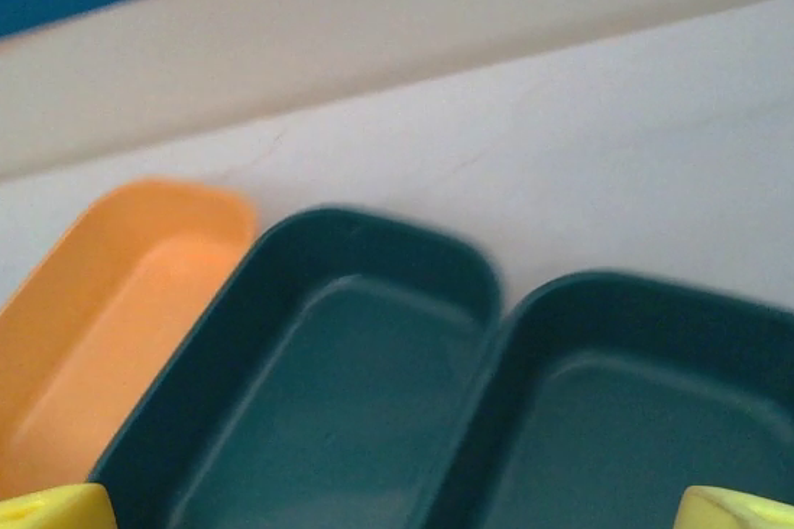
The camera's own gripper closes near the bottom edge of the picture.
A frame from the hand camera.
[request] How far is the orange tray @ 28,412 from where the fingertips are (centimetres)? Roughly is fine.
[reply] 41 cm
[request] would 7.7 cm of forward travel leave the gripper short of the dark teal plastic tray @ 265,474
[reply] Yes
[request] lateral offset of the dark teal plastic tray @ 265,474 from the gripper fingers (centimetres)? Roughly is fine.
[reply] Left by 8 cm
